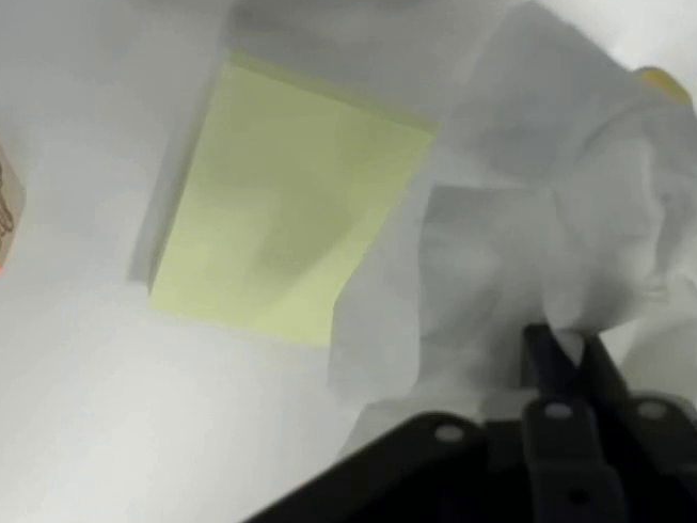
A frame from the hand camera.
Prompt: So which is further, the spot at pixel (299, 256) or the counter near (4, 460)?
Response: counter near (4, 460)

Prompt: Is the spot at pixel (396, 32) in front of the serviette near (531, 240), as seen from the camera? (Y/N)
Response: N

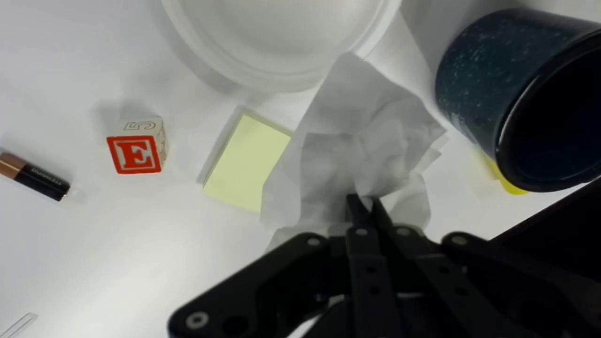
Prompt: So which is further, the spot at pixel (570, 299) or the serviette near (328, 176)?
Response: serviette near (328, 176)

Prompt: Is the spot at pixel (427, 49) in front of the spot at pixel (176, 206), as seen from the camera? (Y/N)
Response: Y

